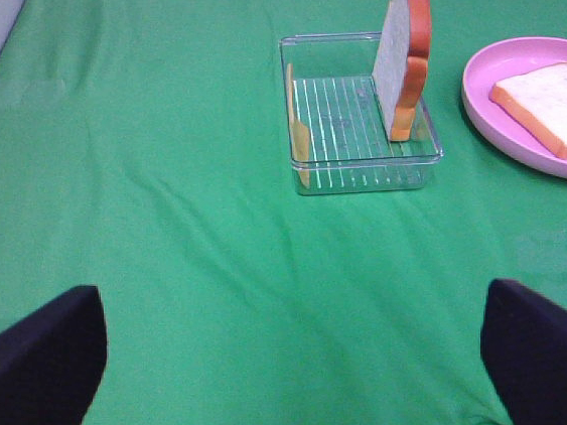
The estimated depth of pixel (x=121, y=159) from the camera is forty-nine centimetres.
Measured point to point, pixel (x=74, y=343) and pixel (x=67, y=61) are fifty-five centimetres apart.
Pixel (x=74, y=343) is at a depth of eleven centimetres.
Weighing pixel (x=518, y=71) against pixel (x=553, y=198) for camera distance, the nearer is pixel (x=553, y=198).
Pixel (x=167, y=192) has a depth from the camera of forty-six centimetres.
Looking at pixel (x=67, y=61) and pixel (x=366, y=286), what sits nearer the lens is pixel (x=366, y=286).
